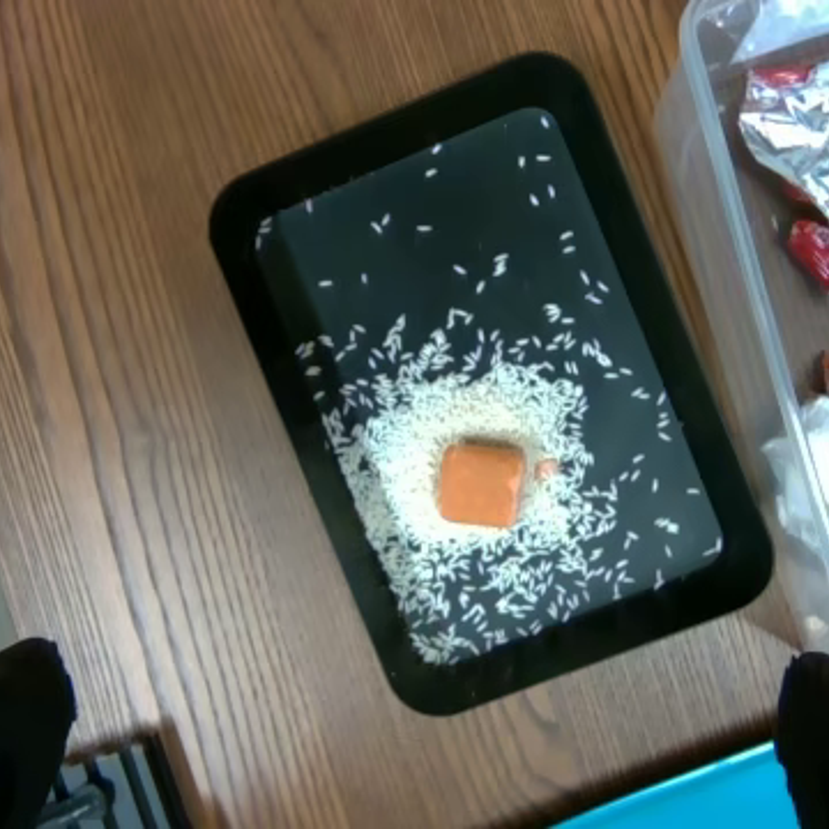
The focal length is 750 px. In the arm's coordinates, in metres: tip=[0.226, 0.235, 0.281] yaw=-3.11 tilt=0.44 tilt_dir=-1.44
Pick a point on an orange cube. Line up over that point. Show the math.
Orange cube: at (482, 470)
Where the gripper would land: (448, 478)
Gap right in the image ≈ 0.016 m
Gap up in the image ≈ 0.004 m
Image right, in the arm's axes = (cos(yaw), sin(yaw)) = (cos(-3.11), sin(-3.11)) = (-1.000, -0.032)
Image up, in the arm's axes = (-sin(yaw), cos(yaw)) = (0.032, -1.000)
Move = gap right × image right + gap up × image up = 0.016 × (-1.000, -0.032) + 0.004 × (0.032, -1.000) = (-0.016, -0.005) m
New position = tip + move = (0.226, 0.235) + (-0.016, -0.005) = (0.210, 0.230) m
Length of the move = √((-0.016)² + (-0.005)²) = 0.017 m
Lined up before the move (within 0.02 m)? 0.017 < 0.02, so yes
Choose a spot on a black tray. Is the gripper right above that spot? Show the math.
Black tray: at (533, 81)
Where the gripper would land: (448, 478)
Gap right in the image ≈ 0.039 m
Gap up in the image ≈ 0.194 m
Image right, in the arm's axes = (cos(yaw), sin(yaw)) = (cos(-3.11), sin(-3.11)) = (-1.000, -0.032)
Image up, in the arm's axes = (-sin(yaw), cos(yaw)) = (0.032, -1.000)
Move = gap right × image right + gap up × image up = 0.039 × (-1.000, -0.032) + 0.194 × (0.032, -1.000) = (-0.033, -0.195) m
New position = tip + move = (0.226, 0.235) + (-0.033, -0.195) = (0.193, 0.040) m
Length of the move = √((-0.033)² + (-0.195)²) = 0.198 m
Lined up (within 0.02 m)? 0.198 ≥ 0.02, so no
